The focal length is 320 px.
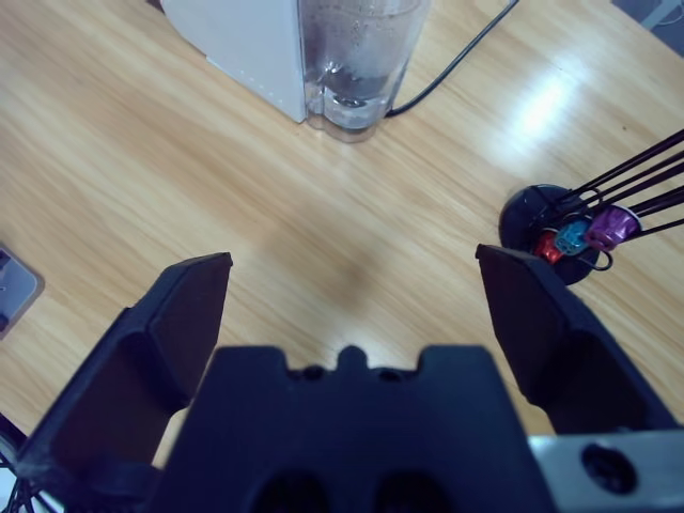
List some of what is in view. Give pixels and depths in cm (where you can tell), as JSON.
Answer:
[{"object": "capsule stand", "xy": [524, 219], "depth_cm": 33.0}, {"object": "water tank", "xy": [358, 60]}]

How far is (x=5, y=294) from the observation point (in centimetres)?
27.1

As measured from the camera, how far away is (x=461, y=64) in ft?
1.206

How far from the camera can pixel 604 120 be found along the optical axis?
37.5 cm

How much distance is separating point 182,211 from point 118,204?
6.0 cm

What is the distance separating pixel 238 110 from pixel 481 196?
0.272 m

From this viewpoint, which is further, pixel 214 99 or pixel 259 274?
pixel 214 99

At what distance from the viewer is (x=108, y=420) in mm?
63

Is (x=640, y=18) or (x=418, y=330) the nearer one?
(x=418, y=330)

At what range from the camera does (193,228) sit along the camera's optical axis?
1.002 ft

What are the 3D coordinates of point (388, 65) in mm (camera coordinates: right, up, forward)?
(29, 160, 246)

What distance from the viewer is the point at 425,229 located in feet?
1.083

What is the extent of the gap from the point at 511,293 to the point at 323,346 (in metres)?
0.226

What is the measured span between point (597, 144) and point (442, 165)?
7.64 inches

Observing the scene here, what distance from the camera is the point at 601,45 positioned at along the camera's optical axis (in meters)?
0.394

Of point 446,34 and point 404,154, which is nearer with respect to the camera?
point 404,154

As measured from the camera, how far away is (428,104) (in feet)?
1.164

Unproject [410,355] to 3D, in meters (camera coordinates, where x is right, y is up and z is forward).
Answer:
(0.058, -0.081, 0.306)
